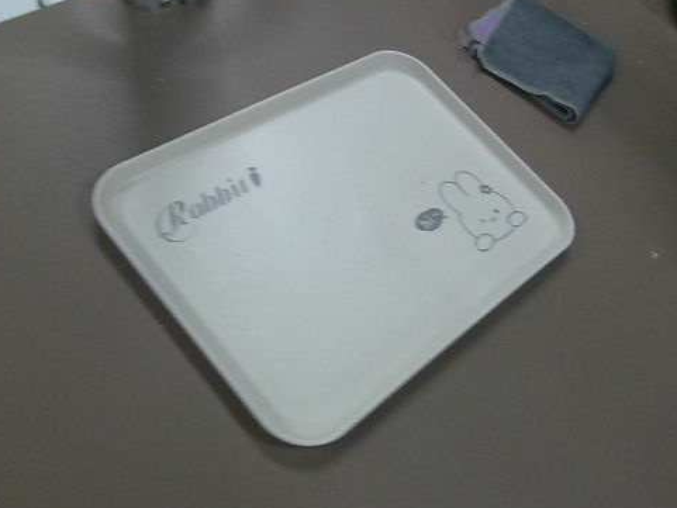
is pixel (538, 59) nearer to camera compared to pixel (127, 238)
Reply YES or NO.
NO
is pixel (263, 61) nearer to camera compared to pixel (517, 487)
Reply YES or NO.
NO
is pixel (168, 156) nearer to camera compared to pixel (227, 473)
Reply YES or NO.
NO
